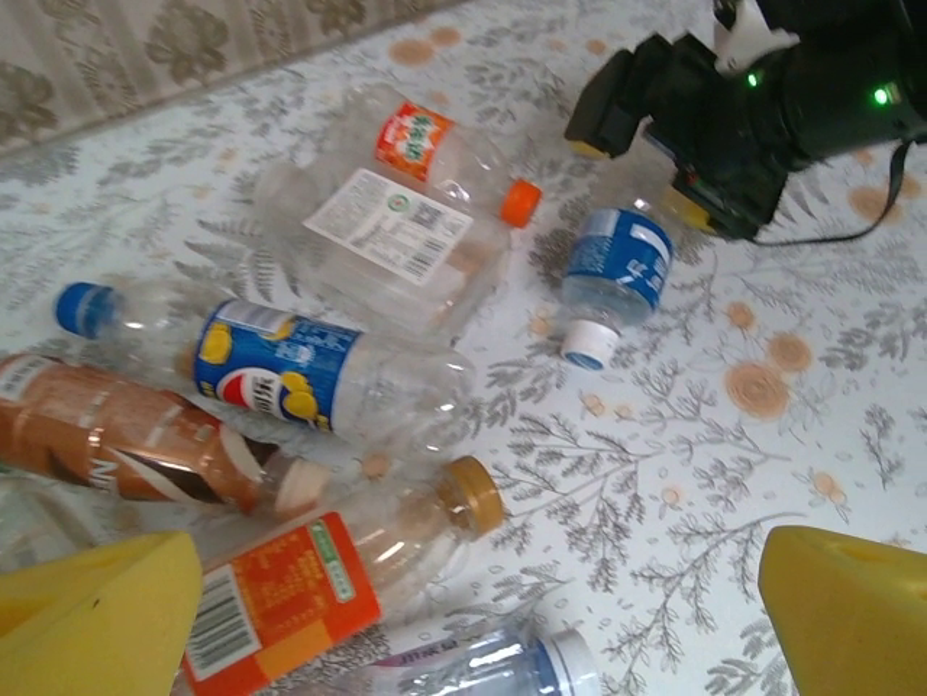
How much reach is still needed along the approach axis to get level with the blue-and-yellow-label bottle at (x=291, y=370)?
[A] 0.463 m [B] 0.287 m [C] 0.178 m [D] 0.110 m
[C]
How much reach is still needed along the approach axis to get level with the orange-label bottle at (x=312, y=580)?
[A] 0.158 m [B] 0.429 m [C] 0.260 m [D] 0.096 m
[D]
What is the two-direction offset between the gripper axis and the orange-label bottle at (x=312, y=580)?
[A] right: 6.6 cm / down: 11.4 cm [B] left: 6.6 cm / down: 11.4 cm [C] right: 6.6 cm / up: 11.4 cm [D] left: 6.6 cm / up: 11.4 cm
[B]
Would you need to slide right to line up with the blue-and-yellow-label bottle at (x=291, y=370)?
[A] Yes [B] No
[B]
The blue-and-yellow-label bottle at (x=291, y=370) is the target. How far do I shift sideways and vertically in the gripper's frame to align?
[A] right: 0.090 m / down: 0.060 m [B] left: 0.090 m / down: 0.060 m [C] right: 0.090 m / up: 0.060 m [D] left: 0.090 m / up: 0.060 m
[B]
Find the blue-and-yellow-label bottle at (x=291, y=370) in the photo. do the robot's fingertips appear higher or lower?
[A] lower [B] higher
[A]
